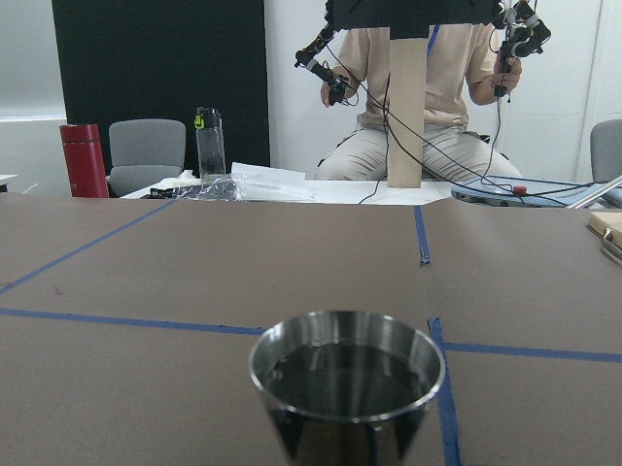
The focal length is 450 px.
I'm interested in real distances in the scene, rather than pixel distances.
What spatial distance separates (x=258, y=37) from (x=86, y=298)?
2.238 meters

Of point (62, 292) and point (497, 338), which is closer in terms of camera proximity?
point (497, 338)

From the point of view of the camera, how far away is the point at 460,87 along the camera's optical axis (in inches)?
64.70

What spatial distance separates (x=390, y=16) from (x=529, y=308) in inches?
39.64

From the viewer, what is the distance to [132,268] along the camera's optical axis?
48.3cm

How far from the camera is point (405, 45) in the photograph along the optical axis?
118.3cm

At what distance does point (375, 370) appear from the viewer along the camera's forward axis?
12.9 cm

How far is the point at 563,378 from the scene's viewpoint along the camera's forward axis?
288mm

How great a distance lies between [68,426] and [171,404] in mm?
57

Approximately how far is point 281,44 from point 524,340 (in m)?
2.426

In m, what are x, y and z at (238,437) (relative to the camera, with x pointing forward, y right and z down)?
(0.247, -0.040, 0.110)

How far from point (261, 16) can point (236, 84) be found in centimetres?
37.1

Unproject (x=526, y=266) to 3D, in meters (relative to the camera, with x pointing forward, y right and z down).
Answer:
(0.461, 0.219, 0.032)

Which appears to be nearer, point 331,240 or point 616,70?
point 331,240

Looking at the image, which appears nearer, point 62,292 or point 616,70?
point 62,292

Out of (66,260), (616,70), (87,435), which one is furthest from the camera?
(616,70)

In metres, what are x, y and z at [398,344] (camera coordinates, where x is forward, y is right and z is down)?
(0.130, 0.025, 0.031)

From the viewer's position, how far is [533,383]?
28.3 cm

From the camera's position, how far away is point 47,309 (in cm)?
39.7

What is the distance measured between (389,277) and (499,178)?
3.005 feet

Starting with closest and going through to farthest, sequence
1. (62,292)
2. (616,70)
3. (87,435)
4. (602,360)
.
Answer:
(87,435) → (602,360) → (62,292) → (616,70)

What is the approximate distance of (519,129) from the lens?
7.967 feet

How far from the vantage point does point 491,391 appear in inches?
10.91
